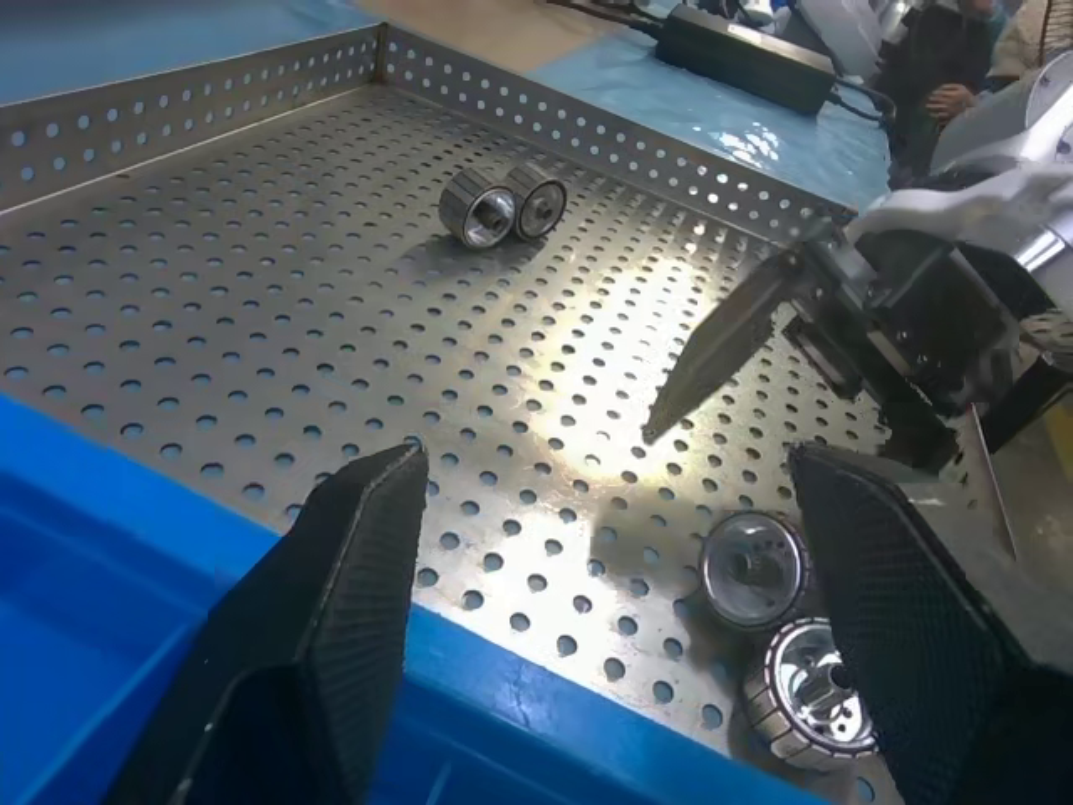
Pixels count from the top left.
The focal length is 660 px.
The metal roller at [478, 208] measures 1.5 in across.
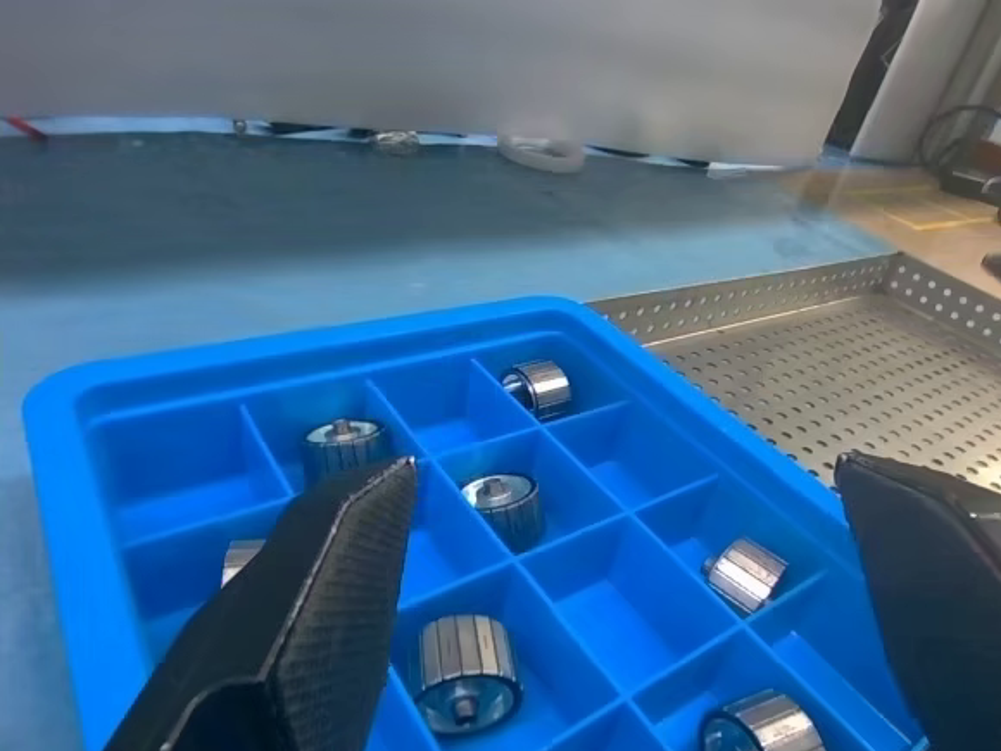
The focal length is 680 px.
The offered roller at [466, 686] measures 1.1 in across.
